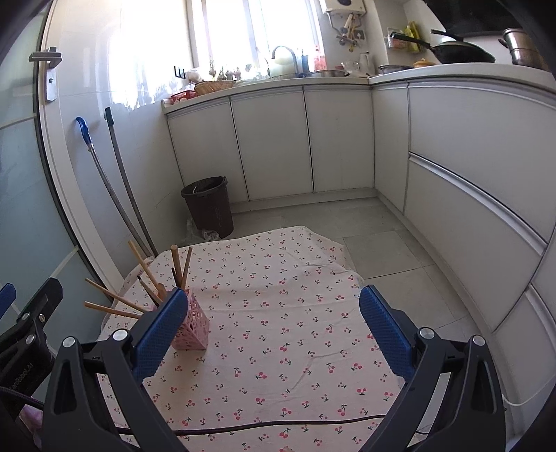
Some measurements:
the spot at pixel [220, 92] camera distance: 97cm
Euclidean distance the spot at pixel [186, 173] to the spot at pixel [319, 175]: 82cm
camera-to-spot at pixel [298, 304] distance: 41cm
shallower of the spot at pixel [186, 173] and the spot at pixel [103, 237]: the spot at pixel [103, 237]
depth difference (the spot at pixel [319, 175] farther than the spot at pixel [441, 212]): 62cm
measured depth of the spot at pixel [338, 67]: 124cm
